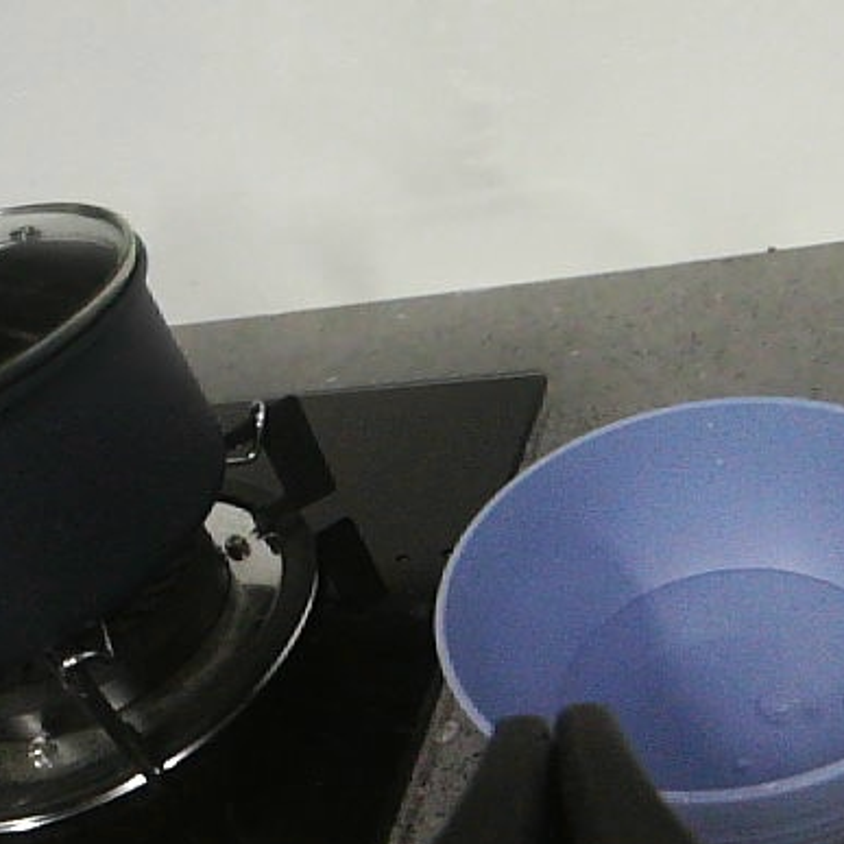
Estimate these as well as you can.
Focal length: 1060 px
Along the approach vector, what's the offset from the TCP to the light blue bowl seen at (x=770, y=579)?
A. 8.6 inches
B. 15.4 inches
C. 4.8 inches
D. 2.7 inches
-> A
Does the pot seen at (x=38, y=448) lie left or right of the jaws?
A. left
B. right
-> A
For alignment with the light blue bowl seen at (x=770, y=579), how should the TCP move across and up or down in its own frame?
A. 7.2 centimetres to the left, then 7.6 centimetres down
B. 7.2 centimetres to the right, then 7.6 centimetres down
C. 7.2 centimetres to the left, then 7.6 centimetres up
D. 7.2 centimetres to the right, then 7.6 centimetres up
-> B
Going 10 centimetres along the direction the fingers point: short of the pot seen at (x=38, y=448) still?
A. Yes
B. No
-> A
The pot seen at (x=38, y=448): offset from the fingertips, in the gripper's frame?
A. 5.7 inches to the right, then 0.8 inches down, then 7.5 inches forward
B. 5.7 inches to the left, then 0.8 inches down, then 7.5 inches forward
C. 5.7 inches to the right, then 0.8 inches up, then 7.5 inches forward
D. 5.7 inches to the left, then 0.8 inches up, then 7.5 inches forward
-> B
